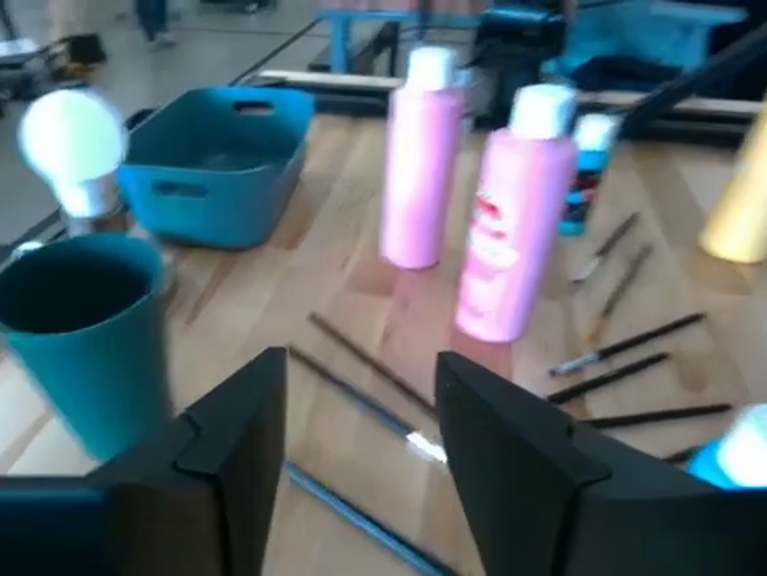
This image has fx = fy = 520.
**Question:** Let me know the length of the pink paint bottle at pixel (529, 162).
**Answer:** Probably 6.4 inches.

**Question:** Any idea how wide the pink paint bottle at pixel (529, 162) is?
**Answer:** I'd say 1.9 inches.

**Question:** how far away is the white light bulb at pixel (71, 136) from the camera in this shot
**Answer:** The white light bulb at pixel (71, 136) sits about 11.9 inches away.

**Question:** Say how far the white light bulb at pixel (71, 136) is from the pink paint bottle at pixel (529, 162).
**Answer:** roughly 10.2 inches

**Question:** What is the depth value of the teal cup?
**Answer:** Depth: 11.1 inches.

